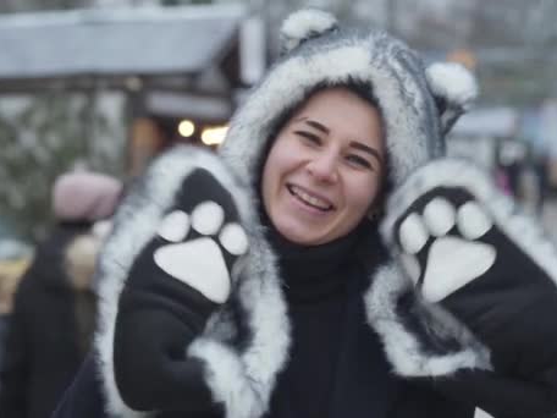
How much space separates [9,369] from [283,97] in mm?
2650

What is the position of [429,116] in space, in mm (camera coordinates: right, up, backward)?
(262, 160, -2072)

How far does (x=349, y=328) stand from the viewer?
2.03 meters

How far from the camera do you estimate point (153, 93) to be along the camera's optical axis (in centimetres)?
1215

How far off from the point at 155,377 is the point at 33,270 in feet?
9.48

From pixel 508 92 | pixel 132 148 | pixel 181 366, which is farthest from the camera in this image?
pixel 508 92

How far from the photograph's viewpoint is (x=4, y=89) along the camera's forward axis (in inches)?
502

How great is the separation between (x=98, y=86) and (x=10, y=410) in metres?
8.38

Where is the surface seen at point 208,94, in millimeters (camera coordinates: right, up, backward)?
(-803, 1306, -13720)

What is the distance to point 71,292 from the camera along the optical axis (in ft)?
14.8

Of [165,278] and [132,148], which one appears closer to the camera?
[165,278]

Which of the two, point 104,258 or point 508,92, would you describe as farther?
point 508,92

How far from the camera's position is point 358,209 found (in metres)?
2.04

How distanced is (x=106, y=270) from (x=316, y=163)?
39 centimetres

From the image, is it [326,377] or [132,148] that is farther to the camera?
[132,148]

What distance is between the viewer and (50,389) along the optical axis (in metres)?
4.34

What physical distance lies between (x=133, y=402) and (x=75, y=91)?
35.9 ft

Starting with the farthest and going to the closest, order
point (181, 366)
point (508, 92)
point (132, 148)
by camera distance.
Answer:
1. point (508, 92)
2. point (132, 148)
3. point (181, 366)

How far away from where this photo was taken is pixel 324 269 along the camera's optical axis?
6.70ft

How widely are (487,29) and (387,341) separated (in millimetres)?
42409

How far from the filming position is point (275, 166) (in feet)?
6.68

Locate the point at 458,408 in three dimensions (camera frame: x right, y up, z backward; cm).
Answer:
(30, -33, -198)

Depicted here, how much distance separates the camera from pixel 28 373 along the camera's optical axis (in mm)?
4408
